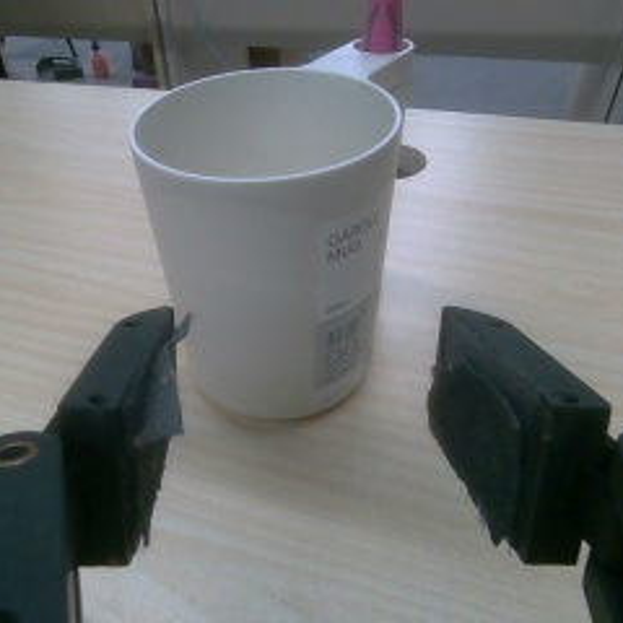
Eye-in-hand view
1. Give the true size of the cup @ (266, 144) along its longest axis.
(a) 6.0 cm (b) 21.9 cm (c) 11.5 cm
c
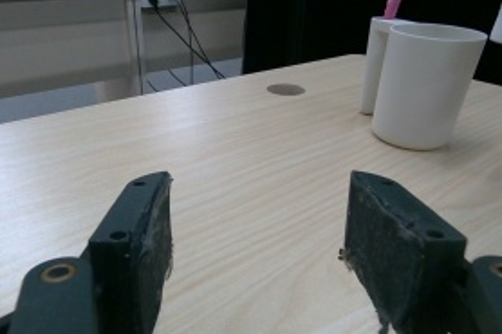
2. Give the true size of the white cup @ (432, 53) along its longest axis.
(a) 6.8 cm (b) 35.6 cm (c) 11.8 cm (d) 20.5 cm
c
